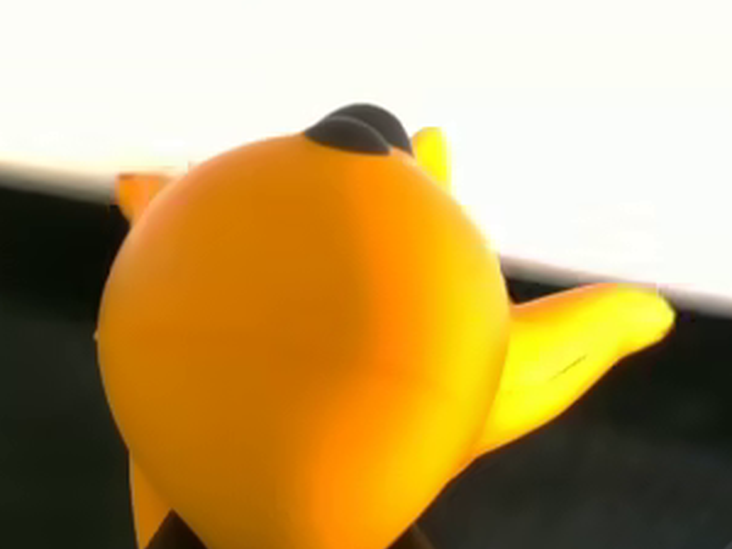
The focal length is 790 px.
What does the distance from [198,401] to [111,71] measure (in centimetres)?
24.3

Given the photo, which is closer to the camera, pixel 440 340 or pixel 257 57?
pixel 440 340

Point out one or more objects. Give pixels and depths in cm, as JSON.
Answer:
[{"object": "orange toy", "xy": [303, 355], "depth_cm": 7.4}]

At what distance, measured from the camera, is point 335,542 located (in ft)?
0.24

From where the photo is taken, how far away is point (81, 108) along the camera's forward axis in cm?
27.9

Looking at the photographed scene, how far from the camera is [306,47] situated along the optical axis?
0.29 m

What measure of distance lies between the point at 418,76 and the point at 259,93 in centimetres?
5.6

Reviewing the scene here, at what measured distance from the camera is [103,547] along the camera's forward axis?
30.0 cm

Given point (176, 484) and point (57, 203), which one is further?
point (57, 203)

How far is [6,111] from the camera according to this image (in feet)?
0.91

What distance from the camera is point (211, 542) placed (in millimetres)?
73

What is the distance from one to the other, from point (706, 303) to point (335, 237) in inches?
7.84

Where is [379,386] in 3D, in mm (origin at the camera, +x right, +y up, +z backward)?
(1, -10, -74)

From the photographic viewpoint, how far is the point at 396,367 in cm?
7.5

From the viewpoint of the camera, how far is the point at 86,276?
35.0cm

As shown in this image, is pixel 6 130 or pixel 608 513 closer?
pixel 6 130

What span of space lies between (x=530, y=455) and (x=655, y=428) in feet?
0.16

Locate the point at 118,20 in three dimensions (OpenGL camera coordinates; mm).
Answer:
(-97, 100, -297)
